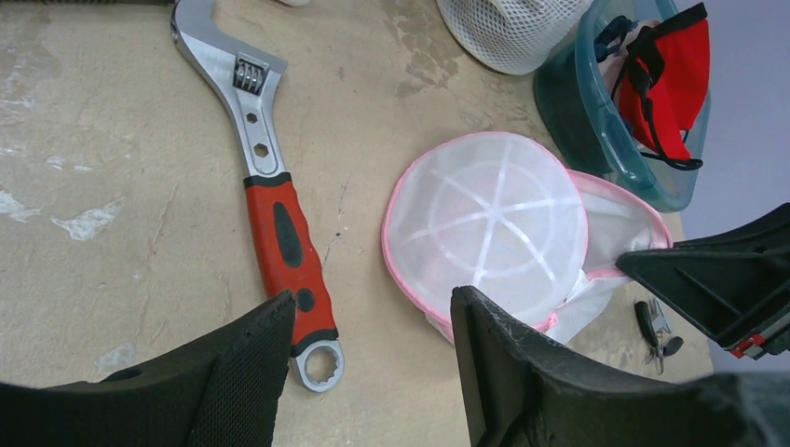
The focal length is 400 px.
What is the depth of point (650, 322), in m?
0.504
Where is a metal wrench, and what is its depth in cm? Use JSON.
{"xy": [239, 69], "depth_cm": 24.3}
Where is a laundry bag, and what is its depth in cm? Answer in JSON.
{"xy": [511, 225], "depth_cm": 27.8}
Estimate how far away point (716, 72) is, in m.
0.654
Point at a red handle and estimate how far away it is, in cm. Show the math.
Pixel: (289, 263)
Endpoints: (267, 178), (310, 343)
Span in pixels = sqrt((310 - 267)**2 + (343 - 178)**2) = 171 px
Real span ~ 10.2 cm
Depth = focal length * real span / span in pixels = 400 * 10.2 / 171 = 23.9 cm
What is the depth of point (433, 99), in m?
0.360
